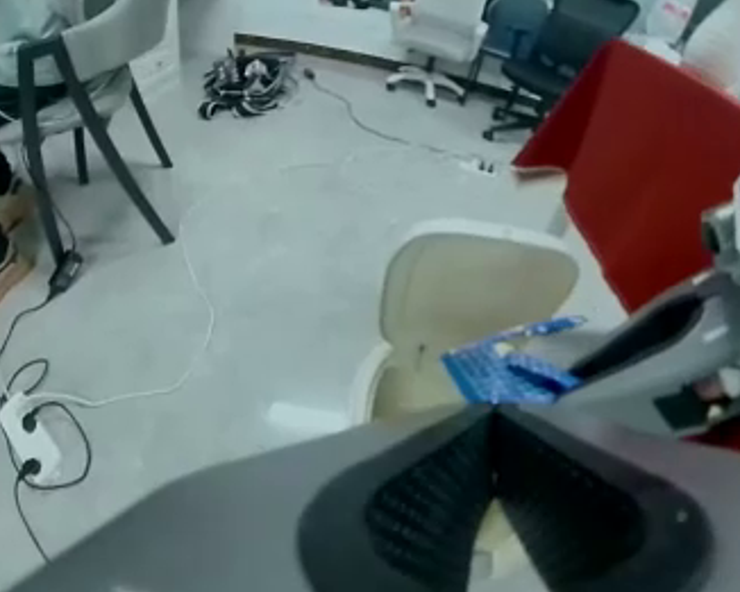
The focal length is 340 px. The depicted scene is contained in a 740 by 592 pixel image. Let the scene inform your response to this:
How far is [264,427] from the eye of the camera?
76.8cm

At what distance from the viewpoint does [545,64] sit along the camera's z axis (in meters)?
1.594

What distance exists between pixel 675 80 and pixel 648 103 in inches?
2.15

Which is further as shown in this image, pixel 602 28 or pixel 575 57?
pixel 575 57

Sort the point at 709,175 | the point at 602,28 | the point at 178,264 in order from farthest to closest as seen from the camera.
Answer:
the point at 602,28, the point at 178,264, the point at 709,175

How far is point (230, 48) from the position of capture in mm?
1878

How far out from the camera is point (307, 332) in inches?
36.02

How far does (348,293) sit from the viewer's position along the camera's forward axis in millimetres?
996

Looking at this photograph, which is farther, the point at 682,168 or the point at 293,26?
the point at 293,26

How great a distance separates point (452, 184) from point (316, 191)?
22.09 inches

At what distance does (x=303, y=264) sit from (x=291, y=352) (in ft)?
0.937

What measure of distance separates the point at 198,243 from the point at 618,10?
7.461ft

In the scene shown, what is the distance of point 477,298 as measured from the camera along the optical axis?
1.092ft

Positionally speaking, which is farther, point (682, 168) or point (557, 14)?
point (557, 14)

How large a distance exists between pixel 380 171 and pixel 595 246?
3.647 ft

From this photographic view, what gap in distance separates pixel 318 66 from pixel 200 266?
1.843 m

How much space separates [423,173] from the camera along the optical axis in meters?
1.406

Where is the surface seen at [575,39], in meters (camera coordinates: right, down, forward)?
(1.084, -1.468, 1.359)

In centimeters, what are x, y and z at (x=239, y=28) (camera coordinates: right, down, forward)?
(-111.9, -189.4, 216.7)

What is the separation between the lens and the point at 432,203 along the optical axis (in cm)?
127.9

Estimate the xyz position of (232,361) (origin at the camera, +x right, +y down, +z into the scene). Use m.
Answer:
(-0.328, 0.159, 0.855)

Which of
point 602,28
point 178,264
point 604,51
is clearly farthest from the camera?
point 602,28

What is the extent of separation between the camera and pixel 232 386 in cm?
81.7
